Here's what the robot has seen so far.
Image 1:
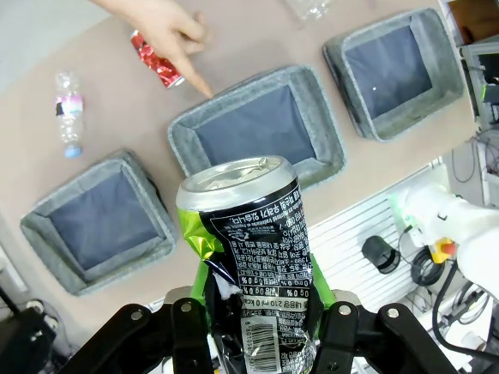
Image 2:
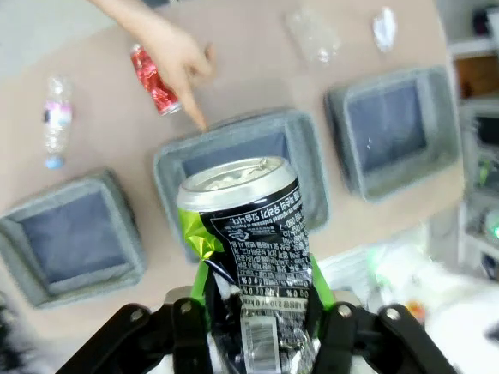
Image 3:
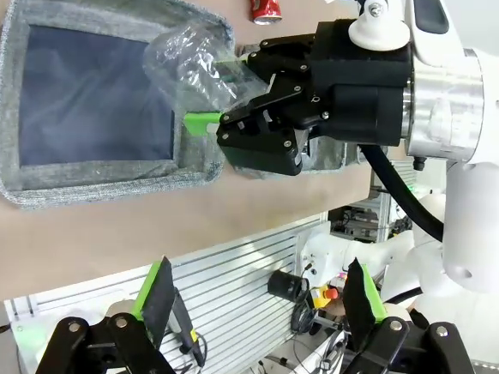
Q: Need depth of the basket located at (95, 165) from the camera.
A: Approximately 13.4 inches
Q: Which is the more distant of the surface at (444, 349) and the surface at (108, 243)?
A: The surface at (108, 243)
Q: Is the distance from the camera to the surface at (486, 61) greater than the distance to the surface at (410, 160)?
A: No
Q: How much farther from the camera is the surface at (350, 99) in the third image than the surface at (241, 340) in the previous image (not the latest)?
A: 2.8 inches
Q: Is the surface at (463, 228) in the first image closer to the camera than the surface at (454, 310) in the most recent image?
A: Yes
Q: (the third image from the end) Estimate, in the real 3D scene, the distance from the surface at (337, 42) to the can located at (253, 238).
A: Approximately 20.9 inches
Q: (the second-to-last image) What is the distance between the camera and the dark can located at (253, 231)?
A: Approximately 4.5 inches
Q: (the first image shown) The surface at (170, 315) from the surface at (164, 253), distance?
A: Approximately 20.1 inches
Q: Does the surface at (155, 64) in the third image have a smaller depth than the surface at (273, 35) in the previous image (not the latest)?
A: Yes
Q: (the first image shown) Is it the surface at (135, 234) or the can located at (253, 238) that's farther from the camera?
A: The surface at (135, 234)
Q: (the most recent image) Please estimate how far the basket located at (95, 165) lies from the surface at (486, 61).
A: Approximately 15.5 inches
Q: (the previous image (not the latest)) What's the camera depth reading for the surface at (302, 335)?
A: Approximately 4.8 inches
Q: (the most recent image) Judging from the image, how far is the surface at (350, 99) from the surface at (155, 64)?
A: Approximately 6.1 inches
